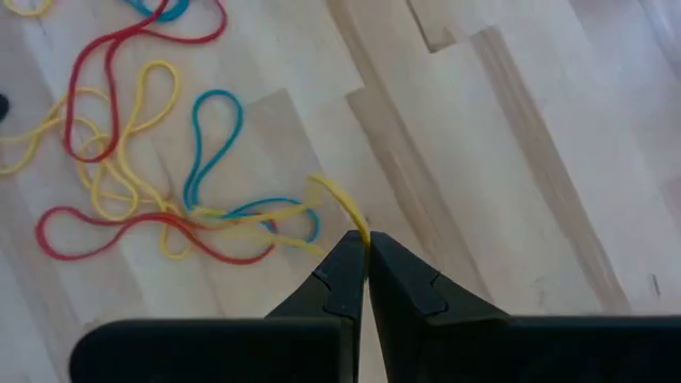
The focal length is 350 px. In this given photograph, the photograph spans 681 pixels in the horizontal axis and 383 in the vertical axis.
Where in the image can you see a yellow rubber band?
(339, 199)

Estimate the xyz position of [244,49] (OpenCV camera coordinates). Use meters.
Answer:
(-0.058, -0.085, 0.210)

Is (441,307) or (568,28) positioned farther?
(568,28)

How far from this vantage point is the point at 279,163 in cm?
20.9

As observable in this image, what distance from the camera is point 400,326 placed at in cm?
7.4

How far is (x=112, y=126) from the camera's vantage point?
212 millimetres

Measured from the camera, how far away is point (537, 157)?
0.205 metres

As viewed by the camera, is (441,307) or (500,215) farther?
(500,215)

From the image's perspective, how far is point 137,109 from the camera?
212mm

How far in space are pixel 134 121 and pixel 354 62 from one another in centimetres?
14.0

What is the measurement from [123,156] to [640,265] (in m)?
0.316

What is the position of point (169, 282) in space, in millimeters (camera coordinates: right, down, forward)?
(-104, 57, 211)

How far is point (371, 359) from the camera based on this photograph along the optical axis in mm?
208

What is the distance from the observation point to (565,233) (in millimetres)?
204

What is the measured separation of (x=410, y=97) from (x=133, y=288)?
20.5 cm

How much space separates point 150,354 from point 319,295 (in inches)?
1.39

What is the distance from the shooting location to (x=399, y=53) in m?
0.207
